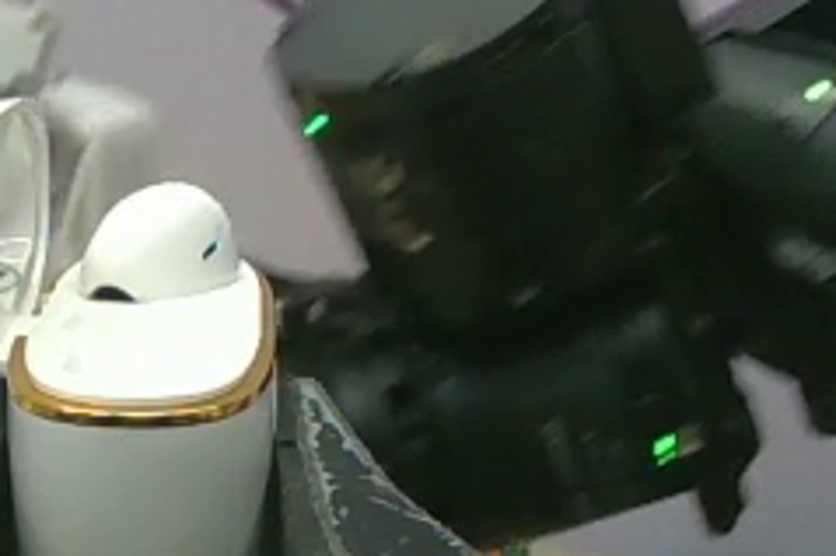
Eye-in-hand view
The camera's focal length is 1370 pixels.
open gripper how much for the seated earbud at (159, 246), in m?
Around 0.014 m.

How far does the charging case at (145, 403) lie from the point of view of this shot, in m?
Around 0.111 m.

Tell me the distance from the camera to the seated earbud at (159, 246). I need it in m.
Around 0.127 m.

